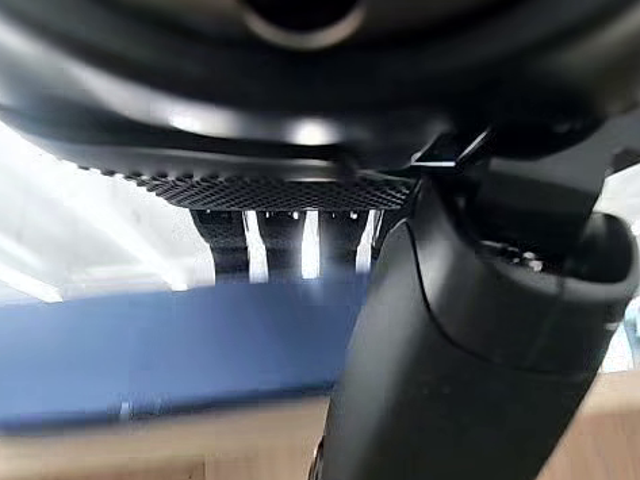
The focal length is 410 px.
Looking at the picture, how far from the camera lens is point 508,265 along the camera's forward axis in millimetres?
51

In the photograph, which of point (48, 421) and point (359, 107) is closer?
point (359, 107)

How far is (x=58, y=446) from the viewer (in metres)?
0.113

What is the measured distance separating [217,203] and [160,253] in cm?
14.3

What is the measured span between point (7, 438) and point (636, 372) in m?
0.210

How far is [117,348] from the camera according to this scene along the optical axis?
109mm

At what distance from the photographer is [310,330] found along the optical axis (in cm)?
10.8

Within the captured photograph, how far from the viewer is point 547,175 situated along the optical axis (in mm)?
53

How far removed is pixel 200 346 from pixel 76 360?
0.106 ft

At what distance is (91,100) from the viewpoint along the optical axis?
57 mm

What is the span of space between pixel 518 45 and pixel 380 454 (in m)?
0.059

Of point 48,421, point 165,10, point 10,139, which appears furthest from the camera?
point 10,139

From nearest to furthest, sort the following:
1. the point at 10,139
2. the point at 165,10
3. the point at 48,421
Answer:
the point at 165,10 → the point at 48,421 → the point at 10,139

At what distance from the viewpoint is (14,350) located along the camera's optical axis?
0.109 metres

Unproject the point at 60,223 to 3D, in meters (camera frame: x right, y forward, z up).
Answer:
(-0.112, 0.180, 0.007)

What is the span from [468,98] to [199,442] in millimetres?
110

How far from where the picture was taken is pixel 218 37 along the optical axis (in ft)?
0.163

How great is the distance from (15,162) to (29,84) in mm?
119

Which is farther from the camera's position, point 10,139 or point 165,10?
point 10,139

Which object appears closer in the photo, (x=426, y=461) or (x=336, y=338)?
(x=426, y=461)

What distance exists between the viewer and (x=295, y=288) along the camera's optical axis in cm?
11.6

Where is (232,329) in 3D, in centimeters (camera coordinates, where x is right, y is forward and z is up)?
(-2.4, 11.0, -2.5)

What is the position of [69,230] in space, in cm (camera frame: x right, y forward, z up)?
(-11.1, 18.4, 0.4)
